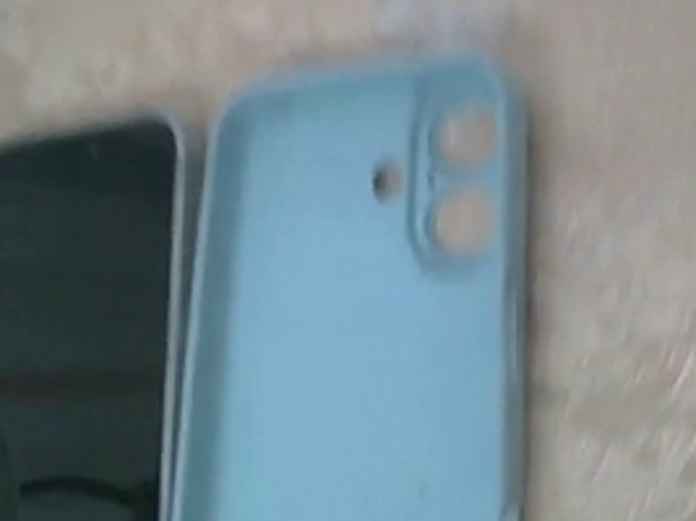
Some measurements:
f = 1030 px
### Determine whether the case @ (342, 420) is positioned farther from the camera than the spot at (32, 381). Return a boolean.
False

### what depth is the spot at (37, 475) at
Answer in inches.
Estimated at 9.8 in.

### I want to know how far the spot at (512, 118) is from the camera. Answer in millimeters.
Roughly 202 mm.

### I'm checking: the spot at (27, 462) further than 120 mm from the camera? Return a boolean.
True

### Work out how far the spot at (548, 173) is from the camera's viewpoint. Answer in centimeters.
Somewhere near 20.0 cm.

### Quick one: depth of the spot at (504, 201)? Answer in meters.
I'd say 0.199 m.

